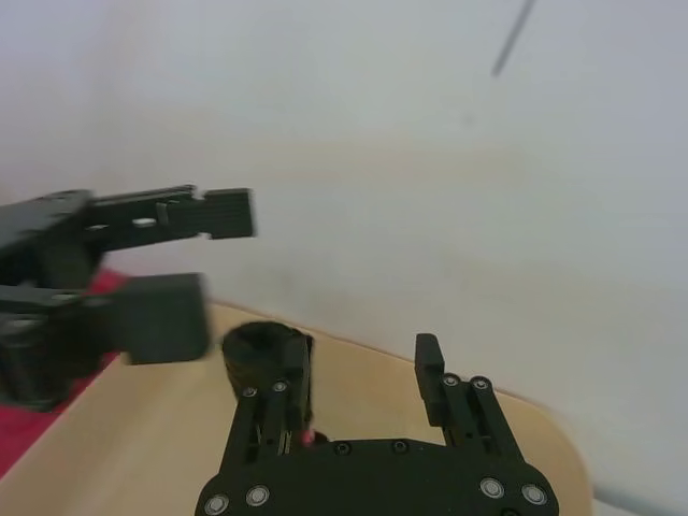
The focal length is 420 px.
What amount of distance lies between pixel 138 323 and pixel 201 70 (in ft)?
0.667

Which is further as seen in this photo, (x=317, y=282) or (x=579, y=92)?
(x=317, y=282)

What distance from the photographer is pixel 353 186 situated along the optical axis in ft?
0.884

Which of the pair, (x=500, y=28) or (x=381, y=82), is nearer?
(x=500, y=28)

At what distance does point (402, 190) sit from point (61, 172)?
0.332m

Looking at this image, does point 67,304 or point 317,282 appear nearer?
point 67,304

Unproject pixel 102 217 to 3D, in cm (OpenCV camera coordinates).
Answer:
(-8.8, -1.5, 15.2)

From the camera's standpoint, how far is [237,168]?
29.9 cm

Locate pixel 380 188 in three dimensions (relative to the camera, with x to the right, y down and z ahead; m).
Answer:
(0.021, -0.043, 0.263)

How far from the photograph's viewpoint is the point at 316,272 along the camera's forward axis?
0.332 m

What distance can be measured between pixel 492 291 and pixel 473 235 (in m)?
0.044

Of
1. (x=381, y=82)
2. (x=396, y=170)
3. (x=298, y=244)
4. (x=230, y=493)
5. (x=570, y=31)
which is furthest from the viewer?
(x=298, y=244)

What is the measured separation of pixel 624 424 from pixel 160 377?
14.65 inches

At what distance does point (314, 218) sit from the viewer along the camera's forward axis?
29.9 centimetres

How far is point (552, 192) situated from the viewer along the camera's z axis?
22.2 centimetres

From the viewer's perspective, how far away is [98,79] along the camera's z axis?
30.0cm

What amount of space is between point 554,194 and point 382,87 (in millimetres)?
107

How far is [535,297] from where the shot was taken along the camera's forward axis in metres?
0.263

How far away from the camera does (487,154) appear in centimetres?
22.5

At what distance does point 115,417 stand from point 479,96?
0.348 meters

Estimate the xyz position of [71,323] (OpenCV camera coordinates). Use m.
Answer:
(-0.073, 0.017, 0.112)

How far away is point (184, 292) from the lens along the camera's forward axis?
0.096 meters

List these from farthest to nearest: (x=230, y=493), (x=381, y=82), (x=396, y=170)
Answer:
(x=396, y=170), (x=381, y=82), (x=230, y=493)
